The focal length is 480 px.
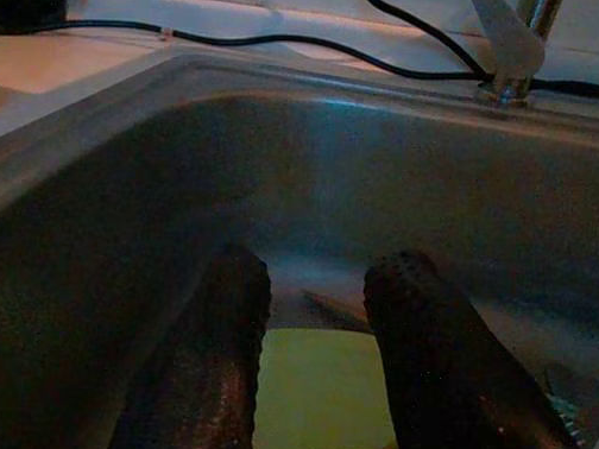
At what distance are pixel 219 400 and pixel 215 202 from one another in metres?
0.29

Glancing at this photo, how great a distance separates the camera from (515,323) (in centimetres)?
37.5

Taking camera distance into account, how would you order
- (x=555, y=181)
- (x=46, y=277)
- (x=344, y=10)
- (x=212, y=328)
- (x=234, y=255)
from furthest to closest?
(x=344, y=10)
(x=555, y=181)
(x=46, y=277)
(x=234, y=255)
(x=212, y=328)

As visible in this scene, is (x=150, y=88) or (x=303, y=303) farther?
(x=303, y=303)

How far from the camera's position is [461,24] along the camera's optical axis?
1.282 ft

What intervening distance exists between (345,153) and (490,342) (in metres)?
0.29

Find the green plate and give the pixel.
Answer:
(322, 403)

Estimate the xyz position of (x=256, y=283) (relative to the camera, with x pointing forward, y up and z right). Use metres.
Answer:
(0.088, -0.011, -0.008)

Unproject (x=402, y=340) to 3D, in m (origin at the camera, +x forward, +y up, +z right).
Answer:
(0.082, -0.020, 0.018)

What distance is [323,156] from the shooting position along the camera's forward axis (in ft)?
1.17

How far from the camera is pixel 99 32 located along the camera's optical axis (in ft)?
1.35

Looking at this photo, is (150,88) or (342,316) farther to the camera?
(342,316)

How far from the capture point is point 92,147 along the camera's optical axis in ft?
0.76

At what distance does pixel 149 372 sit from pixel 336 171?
1.010 feet

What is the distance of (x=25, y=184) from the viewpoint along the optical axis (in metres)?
0.19

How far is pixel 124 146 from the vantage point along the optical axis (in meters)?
0.26

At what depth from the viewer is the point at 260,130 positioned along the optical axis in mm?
345

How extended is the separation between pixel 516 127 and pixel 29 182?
0.30m
